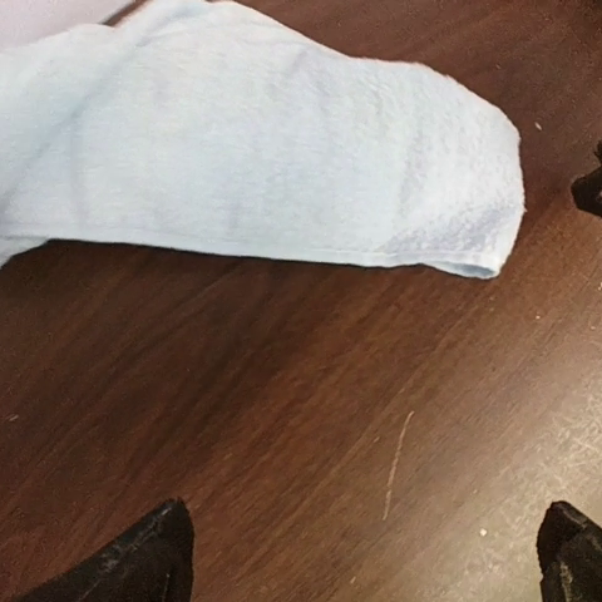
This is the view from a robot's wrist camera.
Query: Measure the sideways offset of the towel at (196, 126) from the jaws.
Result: 8.2cm left
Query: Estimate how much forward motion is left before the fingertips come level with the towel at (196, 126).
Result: 13.5cm
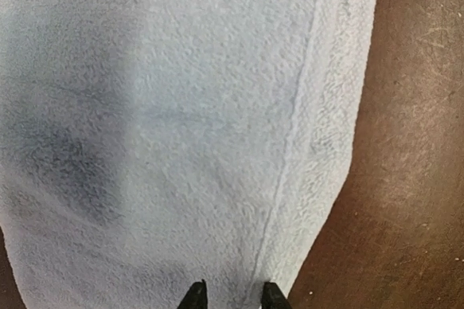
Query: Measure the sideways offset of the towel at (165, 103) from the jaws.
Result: 2.4cm left
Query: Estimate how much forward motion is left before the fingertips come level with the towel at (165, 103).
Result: 2.4cm
